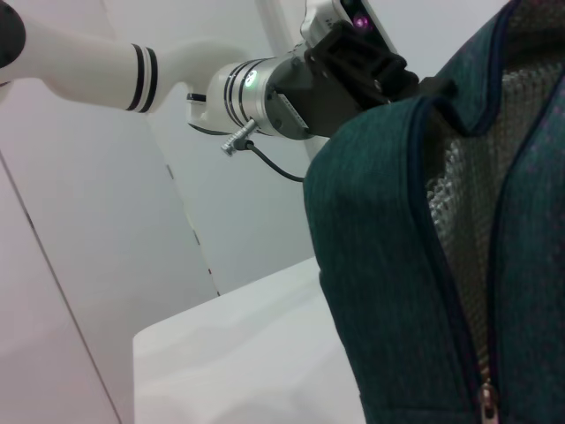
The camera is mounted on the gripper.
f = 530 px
What depth would a depth sensor at the camera report for the surface at 253,357?
approx. 0.52 meters
What depth would a depth sensor at the camera report for the surface at 242,386?
approx. 0.47 meters
What depth would a depth sensor at the camera report for the surface at 56,117?
approx. 1.36 meters
What depth would a depth sensor at the camera report for the surface at 7,112?
approx. 1.35 meters
What depth would a depth sensor at the camera report for the surface at 65,201?
approx. 1.39 meters
